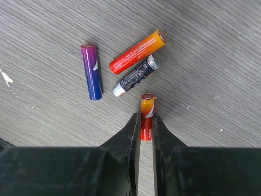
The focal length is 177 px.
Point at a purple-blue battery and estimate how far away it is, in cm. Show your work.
Position in the image: (91, 71)
Edge pixels: (87, 43), (97, 99)
Size in pixels = √((97 - 87)² + (99 - 43)²) = 57 px
Real size ≈ 4.4 cm
Depth = focal length · real size / size in pixels = 177 · 4.4 / 57 = 13.7 cm
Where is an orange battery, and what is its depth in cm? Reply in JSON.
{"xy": [146, 107], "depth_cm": 13.8}
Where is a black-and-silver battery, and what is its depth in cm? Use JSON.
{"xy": [135, 75], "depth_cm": 12.5}
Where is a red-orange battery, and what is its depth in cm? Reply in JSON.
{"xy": [138, 52], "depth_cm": 11.5}
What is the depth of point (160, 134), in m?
0.10
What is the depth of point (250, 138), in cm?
14.4
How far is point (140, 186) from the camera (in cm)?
20.9
